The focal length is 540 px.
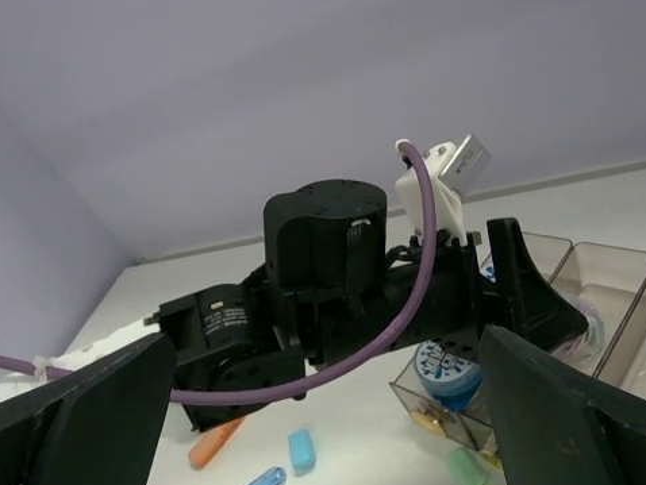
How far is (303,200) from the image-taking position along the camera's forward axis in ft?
1.01

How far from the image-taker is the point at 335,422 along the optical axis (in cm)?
56.5

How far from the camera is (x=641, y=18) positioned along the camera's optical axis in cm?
58.0

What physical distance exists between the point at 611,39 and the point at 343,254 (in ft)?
1.64

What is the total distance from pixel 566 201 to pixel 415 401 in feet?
1.16

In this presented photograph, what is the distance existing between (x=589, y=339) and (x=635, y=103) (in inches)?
15.04

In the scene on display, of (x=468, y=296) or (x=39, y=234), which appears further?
(x=39, y=234)

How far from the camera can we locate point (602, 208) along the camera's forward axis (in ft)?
2.06

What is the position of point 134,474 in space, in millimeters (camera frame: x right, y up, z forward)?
(-43, -53, 120)

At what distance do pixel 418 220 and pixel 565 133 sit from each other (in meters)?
0.43

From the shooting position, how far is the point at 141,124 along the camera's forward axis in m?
0.89

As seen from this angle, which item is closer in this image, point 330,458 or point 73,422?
point 73,422

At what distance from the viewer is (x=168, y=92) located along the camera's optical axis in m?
0.83

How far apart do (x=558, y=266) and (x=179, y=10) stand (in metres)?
0.58

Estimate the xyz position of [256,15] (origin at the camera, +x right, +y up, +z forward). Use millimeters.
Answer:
(-86, 293, 708)

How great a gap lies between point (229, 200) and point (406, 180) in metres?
0.63

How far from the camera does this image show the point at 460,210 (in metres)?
0.35

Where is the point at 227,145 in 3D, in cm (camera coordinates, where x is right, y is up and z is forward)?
(-15.2, 15.4, 87.0)

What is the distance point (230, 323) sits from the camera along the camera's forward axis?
31.5cm

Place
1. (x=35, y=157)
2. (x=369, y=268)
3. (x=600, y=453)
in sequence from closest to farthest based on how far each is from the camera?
(x=600, y=453), (x=369, y=268), (x=35, y=157)

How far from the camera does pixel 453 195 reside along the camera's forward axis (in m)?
0.35

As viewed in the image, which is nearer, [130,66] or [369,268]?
[369,268]

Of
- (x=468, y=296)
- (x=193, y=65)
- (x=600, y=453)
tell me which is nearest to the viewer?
(x=600, y=453)
